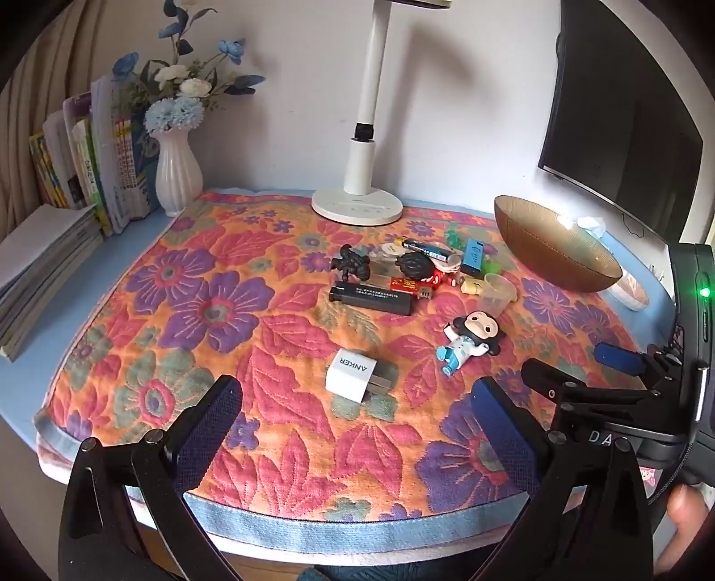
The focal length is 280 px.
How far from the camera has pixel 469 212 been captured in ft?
1.60

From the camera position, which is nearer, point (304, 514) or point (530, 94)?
point (304, 514)

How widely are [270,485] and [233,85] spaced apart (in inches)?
22.91

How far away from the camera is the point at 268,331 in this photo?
0.22m

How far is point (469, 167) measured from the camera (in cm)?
49.4

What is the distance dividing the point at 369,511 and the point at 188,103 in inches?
20.45

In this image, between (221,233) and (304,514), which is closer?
(304,514)

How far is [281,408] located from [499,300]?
0.792ft

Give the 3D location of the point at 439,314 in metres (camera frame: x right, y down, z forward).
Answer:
(0.085, 0.015, 0.264)

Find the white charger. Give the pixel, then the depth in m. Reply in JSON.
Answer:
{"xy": [353, 375], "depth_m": 0.174}

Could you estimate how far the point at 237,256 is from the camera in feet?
0.97

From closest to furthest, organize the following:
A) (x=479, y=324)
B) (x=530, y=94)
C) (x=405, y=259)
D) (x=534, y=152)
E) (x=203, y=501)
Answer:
(x=203, y=501), (x=479, y=324), (x=405, y=259), (x=530, y=94), (x=534, y=152)

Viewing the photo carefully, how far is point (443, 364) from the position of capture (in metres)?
0.22

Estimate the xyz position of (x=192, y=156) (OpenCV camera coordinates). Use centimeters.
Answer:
(-28.0, -24.7, 36.9)

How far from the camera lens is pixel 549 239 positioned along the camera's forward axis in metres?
0.43

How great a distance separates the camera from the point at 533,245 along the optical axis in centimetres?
29.7

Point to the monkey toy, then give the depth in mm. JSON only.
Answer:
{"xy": [471, 339], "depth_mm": 216}

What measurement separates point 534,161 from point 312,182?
0.50 meters

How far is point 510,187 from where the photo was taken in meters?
0.52
